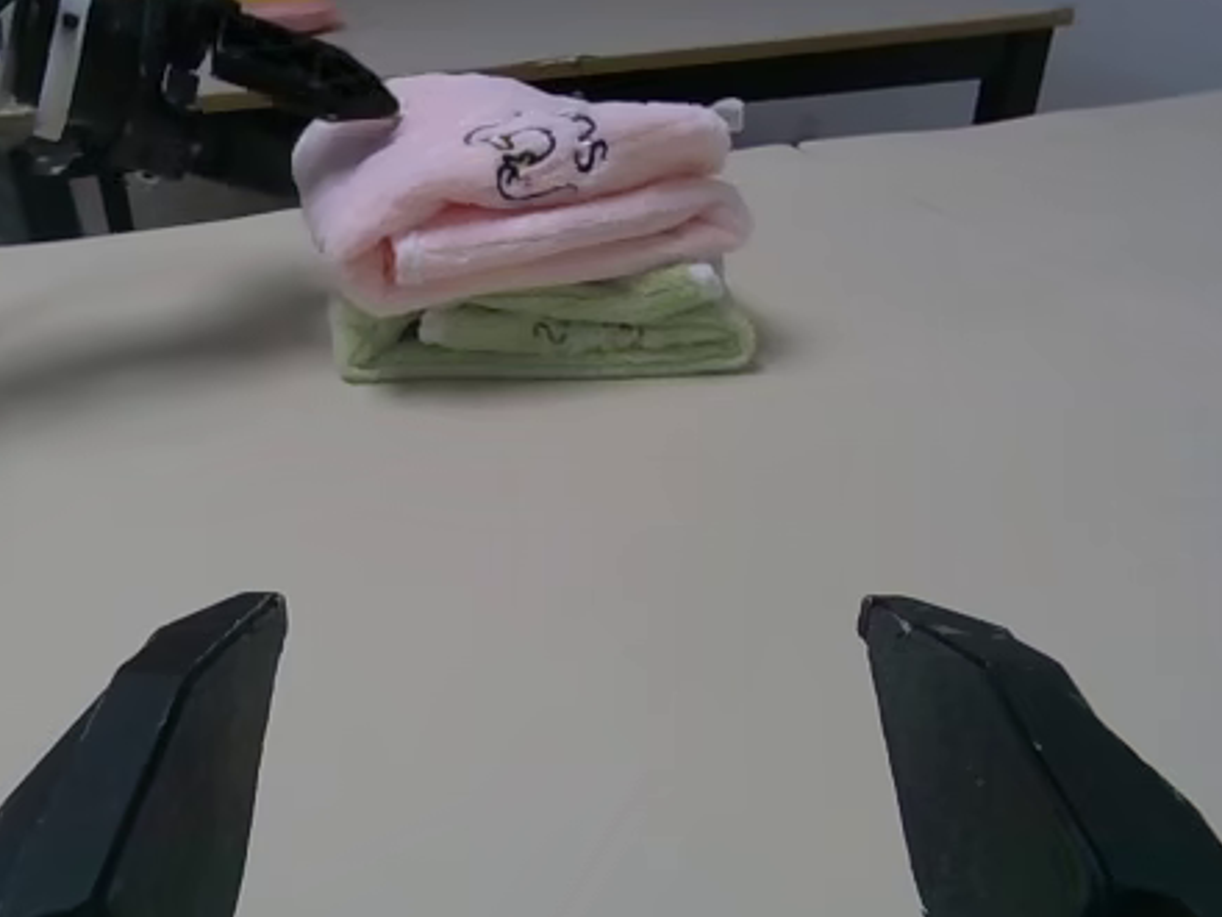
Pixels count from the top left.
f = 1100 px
Q1. Estimate the physical length of the towel at 504,187 from the picture. Give it in mm.
A1. around 167 mm

Q2. Let me know the depth of the towel at 504,187. Give it in mm.
A2. around 414 mm

